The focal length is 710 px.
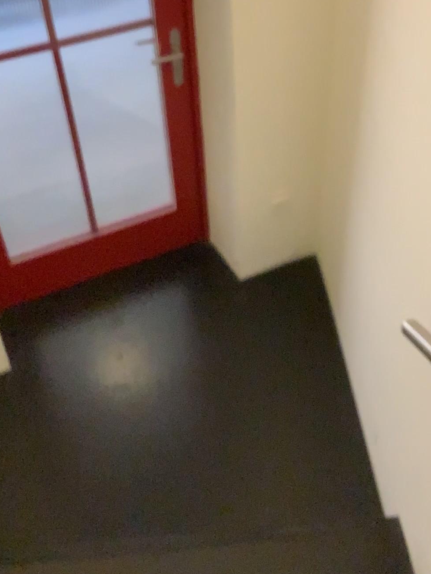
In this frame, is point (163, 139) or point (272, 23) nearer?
point (272, 23)

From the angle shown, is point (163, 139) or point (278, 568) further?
point (163, 139)

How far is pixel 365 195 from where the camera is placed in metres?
2.20

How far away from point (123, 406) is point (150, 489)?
0.37 meters

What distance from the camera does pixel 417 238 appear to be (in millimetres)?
1701

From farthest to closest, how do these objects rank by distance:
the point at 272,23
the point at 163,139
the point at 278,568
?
the point at 163,139 > the point at 272,23 > the point at 278,568

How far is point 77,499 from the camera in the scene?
249cm

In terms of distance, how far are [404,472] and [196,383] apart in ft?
3.28

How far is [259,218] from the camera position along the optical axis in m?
2.98

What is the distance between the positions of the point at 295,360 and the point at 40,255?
1.16 m

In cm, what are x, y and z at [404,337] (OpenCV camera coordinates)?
(49, 13, 186)

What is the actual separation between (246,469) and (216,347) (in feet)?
1.87

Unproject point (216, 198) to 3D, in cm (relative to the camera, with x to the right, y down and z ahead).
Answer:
(0, -37, 297)

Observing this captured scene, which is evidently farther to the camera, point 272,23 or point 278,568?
point 272,23

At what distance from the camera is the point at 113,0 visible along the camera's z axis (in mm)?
2890

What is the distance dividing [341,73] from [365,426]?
122 cm

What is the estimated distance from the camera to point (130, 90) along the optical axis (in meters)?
3.32

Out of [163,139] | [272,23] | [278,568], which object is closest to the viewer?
[278,568]

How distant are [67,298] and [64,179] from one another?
94 centimetres

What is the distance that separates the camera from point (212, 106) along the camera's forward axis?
2.72 metres

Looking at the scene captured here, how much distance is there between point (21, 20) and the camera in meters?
2.44

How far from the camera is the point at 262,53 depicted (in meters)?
2.45

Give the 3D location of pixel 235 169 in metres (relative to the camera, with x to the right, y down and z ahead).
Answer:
(0.08, -0.46, 2.74)
